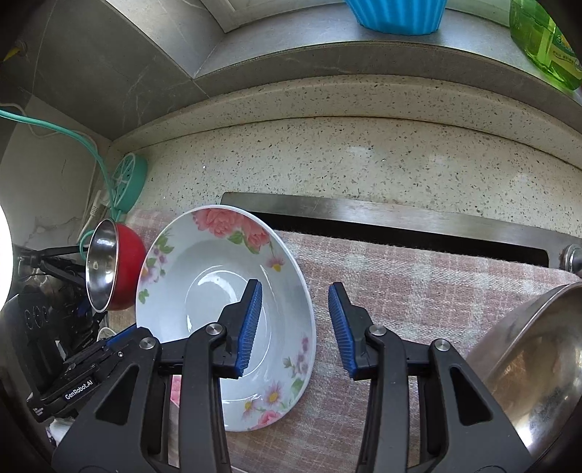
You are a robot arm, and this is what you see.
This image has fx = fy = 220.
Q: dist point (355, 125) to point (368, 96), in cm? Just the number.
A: 3.5
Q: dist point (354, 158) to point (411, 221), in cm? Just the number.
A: 7.7
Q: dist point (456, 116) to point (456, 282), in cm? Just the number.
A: 15.3
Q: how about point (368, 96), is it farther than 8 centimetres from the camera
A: Yes.
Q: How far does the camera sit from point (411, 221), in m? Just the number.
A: 0.157
